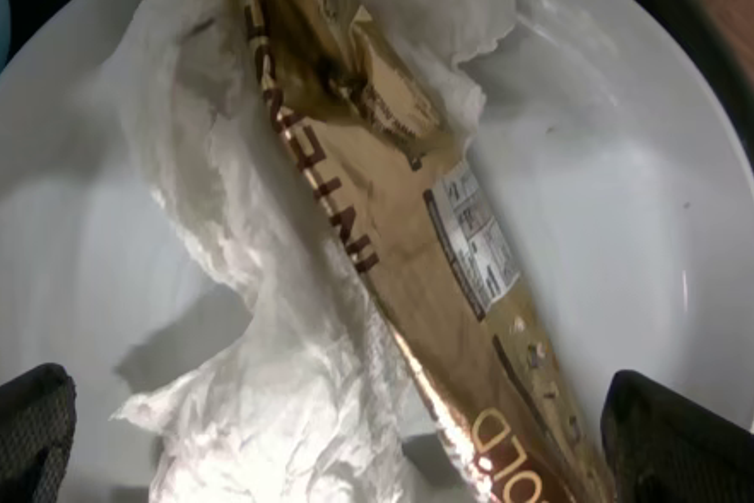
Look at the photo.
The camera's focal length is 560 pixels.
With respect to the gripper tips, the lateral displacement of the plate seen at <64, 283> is 7 cm left.
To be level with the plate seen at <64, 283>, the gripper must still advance 4 cm.
